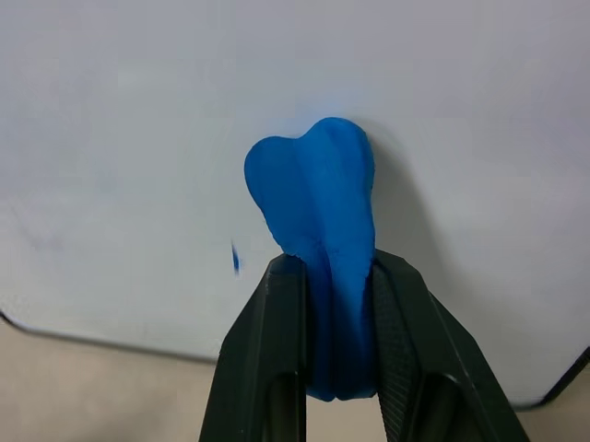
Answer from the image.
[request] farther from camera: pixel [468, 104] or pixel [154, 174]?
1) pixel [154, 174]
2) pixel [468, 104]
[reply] 1
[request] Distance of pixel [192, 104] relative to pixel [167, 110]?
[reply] 0.8 centimeters
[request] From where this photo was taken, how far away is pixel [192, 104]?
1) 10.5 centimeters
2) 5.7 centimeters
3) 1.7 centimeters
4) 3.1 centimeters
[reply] 1
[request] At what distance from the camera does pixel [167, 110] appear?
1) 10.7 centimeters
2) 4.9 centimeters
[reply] 1
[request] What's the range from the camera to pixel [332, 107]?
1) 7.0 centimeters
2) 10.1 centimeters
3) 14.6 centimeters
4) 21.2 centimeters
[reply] 2
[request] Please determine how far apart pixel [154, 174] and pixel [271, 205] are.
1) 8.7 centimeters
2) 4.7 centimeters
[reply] 2
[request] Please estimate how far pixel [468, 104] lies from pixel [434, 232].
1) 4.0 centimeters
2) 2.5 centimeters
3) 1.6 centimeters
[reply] 1
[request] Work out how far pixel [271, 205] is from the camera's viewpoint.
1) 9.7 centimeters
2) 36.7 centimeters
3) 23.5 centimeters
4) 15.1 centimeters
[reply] 1
